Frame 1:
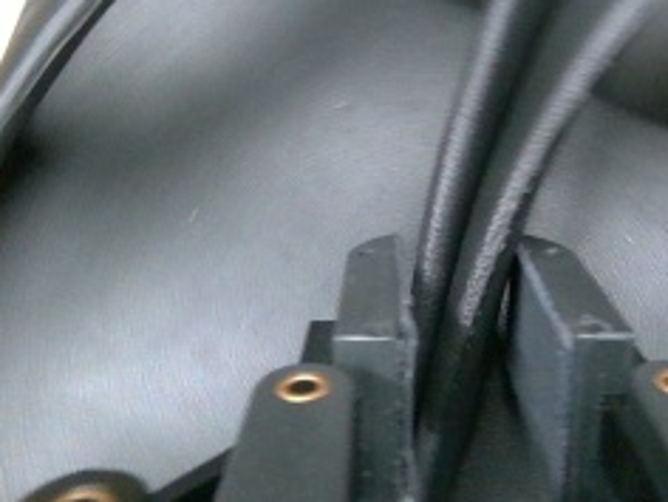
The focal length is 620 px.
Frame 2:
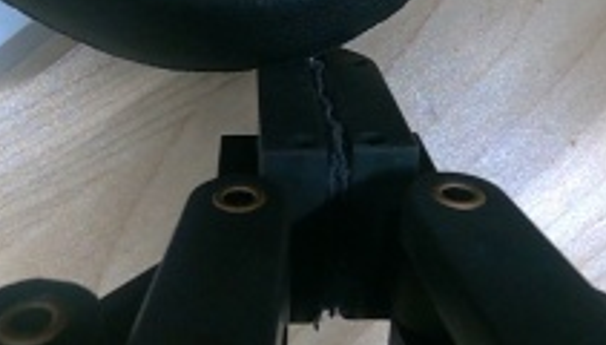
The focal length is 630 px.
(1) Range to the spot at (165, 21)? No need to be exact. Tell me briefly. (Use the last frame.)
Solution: About 9 centimetres from the camera.
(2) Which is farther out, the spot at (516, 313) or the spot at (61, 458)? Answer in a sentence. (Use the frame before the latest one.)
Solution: It would be the spot at (61, 458).
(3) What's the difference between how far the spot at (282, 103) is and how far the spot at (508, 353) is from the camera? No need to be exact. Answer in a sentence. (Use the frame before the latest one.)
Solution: The spot at (282, 103) is 5 centimetres farther back.
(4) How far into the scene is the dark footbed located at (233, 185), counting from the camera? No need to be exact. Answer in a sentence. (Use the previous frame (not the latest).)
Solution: It's roughly 15 centimetres from the lens.
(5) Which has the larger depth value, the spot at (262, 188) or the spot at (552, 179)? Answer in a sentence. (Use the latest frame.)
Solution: The spot at (552, 179) is the more distant one.
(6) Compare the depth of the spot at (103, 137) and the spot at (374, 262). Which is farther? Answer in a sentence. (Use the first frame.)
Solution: I'd go with the spot at (103, 137).
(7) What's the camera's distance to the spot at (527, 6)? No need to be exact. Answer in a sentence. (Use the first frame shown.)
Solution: I'd estimate 10 centimetres.
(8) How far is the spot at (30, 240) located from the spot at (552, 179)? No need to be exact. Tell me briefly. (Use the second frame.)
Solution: Around 10 centimetres.
